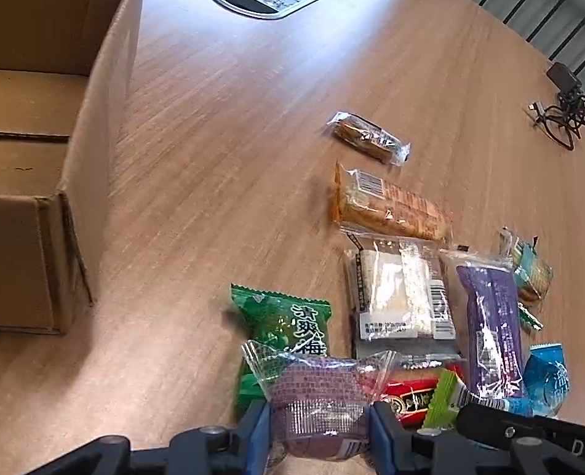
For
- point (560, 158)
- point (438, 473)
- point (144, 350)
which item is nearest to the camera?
point (438, 473)

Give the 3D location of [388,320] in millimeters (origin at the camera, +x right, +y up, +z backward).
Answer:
(54, -46, -251)

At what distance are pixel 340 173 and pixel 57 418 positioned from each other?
22.0cm

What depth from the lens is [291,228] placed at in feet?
0.944

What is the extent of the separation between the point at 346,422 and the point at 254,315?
9.4 centimetres

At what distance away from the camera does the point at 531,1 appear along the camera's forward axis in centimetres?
146.2

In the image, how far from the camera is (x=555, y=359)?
0.272 meters

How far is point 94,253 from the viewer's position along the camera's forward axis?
0.610 feet

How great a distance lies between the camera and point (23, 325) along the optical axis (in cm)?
16.8

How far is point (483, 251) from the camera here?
1.170 feet

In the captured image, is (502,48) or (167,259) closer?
(167,259)

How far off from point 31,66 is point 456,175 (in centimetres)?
37.0

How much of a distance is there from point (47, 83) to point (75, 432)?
23.2cm

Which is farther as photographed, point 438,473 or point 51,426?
point 51,426

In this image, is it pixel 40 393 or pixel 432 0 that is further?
pixel 432 0

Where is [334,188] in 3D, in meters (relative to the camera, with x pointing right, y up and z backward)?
(0.027, 0.032, -0.298)

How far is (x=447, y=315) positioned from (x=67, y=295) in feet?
0.692

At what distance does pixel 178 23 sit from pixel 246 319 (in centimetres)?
30.1

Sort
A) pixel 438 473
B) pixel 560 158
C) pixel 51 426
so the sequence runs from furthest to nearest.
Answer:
pixel 560 158, pixel 51 426, pixel 438 473

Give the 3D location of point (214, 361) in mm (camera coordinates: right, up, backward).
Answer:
(-38, -60, -217)

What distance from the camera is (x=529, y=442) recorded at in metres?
0.088

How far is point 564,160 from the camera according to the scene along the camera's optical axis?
571 millimetres

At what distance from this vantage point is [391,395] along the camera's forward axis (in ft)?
0.735
